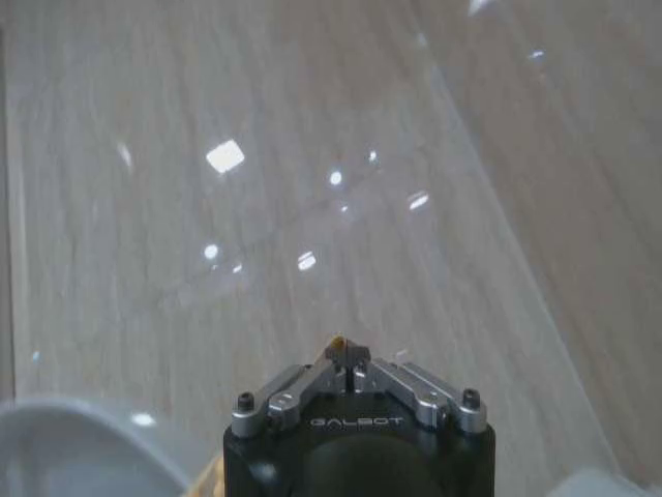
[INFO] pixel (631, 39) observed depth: 26.4 centimetres
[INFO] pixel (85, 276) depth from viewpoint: 76.8 centimetres
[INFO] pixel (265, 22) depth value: 82.5 centimetres
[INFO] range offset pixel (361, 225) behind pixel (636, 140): 36.8 centimetres
